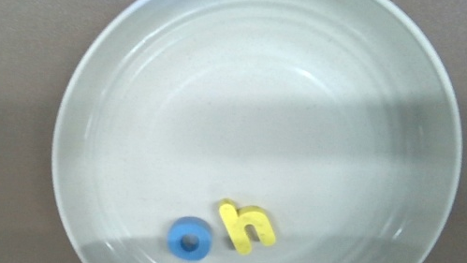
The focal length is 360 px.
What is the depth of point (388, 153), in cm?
19.0
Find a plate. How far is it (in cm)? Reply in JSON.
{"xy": [269, 85], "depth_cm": 18.5}
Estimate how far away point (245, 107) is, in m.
0.189
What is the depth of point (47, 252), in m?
0.220
